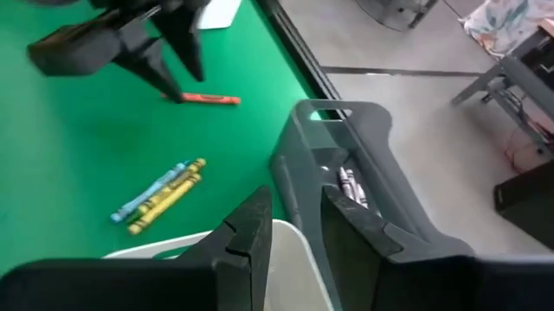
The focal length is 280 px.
### Left or right: where is the dark grey bin at x=363, y=190 relative to the jaws?
right

### what's the forward distance to the dark grey bin at x=363, y=190 from the fingertips along the gripper's axis
Answer in millimeters. Roughly is fine. Leave out the unit.
214

